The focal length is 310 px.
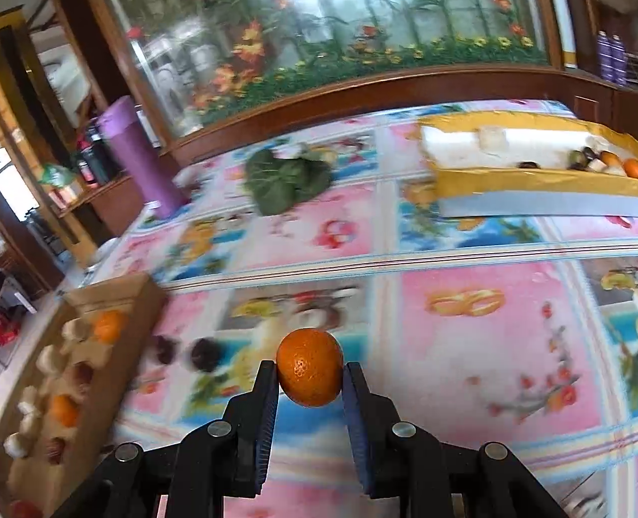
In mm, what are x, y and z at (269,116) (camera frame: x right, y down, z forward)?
(-201, -601, 1189)

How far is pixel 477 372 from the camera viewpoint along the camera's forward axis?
150 mm

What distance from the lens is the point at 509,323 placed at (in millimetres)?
164

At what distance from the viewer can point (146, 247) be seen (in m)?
0.42

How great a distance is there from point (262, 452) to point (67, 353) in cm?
37.1

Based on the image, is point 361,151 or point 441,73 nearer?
point 361,151

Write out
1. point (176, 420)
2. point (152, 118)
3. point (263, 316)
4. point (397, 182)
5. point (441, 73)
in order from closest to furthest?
point (176, 420)
point (263, 316)
point (397, 182)
point (441, 73)
point (152, 118)

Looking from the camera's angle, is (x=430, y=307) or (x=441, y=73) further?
(x=441, y=73)

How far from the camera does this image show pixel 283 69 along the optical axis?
113.1cm

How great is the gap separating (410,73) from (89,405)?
126.6 centimetres

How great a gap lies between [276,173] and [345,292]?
192 mm

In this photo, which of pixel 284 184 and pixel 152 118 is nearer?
pixel 284 184

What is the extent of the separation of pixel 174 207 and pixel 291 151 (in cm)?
21.7

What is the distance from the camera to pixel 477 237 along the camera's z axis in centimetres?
22.8

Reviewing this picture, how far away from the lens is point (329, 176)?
0.37 metres

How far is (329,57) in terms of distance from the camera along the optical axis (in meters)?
1.07

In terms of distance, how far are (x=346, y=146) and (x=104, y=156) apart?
59.89 inches

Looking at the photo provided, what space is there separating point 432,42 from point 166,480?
1375mm

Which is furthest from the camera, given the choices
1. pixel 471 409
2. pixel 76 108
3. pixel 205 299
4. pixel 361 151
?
pixel 76 108

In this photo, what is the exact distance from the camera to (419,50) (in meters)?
0.97

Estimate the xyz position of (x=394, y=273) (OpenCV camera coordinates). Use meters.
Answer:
(0.057, 0.010, 0.225)

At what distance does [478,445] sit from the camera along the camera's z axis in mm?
119

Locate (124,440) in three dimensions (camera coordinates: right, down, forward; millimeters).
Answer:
(-151, 137, 173)
